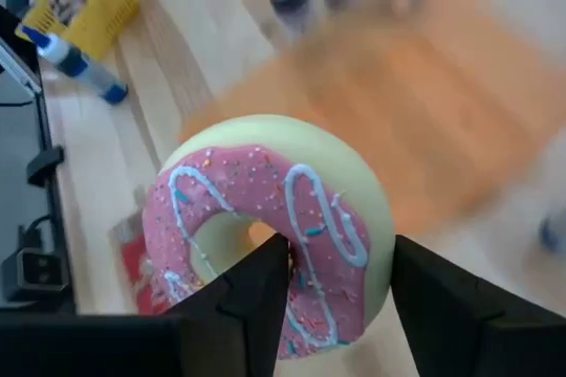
[request] To bring the camera into contact with one of the donut or the blue cap at (42, 41), which needs less travel? Return JSON.
[reply] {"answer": "the donut"}
[request] A time-of-flight sensor at the camera times light round trips. Which gives the longer round trip: the blue-capped bottle at (59, 52) or the donut? Return JSON.
[reply] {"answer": "the blue-capped bottle"}
[request] After mirroring the image horizontally, which of the two has the larger x coordinate, the blue cap at (42, 41) or the donut? Return JSON.
[reply] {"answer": "the blue cap"}
[request] Splitting the image with a vertical line between the blue cap at (42, 41) and the donut, is the blue cap at (42, 41) in the right or left part? Return JSON.
[reply] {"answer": "left"}
[request] In OpenGL-style texture coordinates with v = 0 at the bottom of the image, which has the smaller v, the donut or the blue-capped bottle at (59, 52)? Return JSON.
[reply] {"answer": "the donut"}
